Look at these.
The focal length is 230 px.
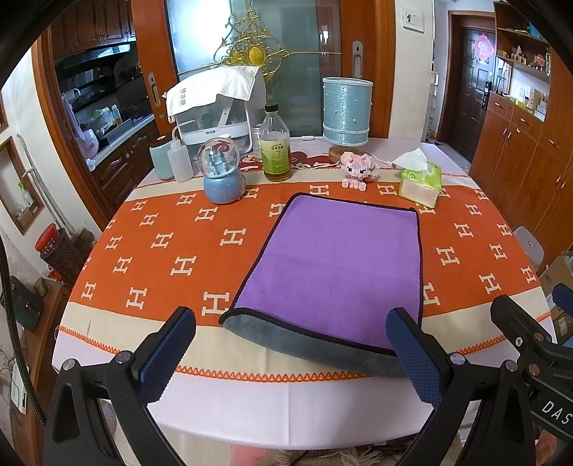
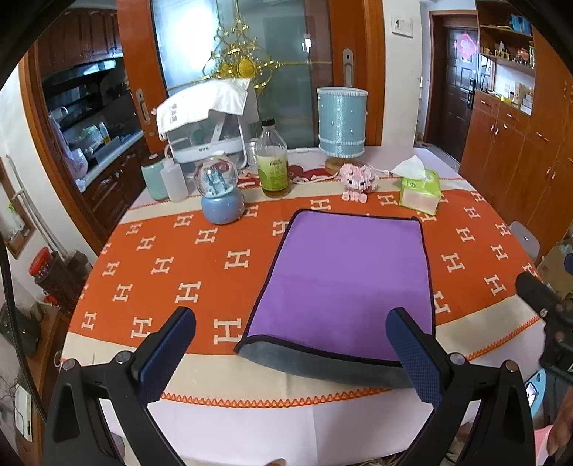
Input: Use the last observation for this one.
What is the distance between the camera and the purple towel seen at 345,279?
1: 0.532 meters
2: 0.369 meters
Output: 2
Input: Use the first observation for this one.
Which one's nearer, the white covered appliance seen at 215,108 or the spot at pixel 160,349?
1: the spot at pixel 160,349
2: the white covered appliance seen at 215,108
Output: 1
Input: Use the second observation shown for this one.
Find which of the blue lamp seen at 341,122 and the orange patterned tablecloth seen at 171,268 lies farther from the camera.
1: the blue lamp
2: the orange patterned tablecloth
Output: 1
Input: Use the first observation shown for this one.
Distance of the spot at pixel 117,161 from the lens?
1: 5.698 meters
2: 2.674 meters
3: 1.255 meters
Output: 3
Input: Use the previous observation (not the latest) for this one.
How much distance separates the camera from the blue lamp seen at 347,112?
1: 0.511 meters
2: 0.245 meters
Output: 1
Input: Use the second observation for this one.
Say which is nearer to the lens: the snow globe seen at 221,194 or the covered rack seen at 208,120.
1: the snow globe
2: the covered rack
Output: 1
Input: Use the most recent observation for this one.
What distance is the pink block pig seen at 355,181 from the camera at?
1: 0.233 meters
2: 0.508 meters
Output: 2
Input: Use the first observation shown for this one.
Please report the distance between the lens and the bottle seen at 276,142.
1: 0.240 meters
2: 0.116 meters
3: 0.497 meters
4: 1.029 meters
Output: 3
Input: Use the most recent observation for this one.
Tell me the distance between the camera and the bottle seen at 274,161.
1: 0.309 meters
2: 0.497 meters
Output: 2
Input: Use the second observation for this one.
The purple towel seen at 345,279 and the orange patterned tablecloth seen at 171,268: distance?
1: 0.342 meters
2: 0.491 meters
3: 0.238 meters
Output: 1
